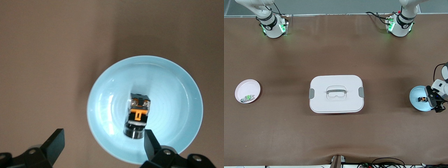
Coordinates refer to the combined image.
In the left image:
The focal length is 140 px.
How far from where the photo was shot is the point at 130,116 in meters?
0.206

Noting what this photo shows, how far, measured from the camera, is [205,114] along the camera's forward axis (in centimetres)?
23.1

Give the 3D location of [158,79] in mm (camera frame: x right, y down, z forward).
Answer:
(75, -10, 221)

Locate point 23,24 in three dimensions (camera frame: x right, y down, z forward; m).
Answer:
(-0.154, -0.105, 0.232)

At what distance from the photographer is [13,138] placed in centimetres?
26.9

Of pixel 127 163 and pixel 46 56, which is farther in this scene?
pixel 127 163

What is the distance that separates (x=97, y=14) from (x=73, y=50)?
0.071m

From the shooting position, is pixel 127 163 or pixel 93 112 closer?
pixel 93 112

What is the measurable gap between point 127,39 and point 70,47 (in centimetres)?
9.8

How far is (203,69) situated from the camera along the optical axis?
0.219 meters

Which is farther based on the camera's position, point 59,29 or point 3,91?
point 3,91

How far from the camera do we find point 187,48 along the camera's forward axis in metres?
0.217

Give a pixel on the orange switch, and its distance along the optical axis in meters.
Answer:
(138, 115), 0.205 meters

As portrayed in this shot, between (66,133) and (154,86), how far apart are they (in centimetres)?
18.5

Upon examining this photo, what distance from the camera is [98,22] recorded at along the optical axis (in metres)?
0.222

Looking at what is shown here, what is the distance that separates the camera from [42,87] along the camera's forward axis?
0.810ft

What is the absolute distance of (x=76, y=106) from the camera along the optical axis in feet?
0.811

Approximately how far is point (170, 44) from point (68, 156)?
10.97 inches
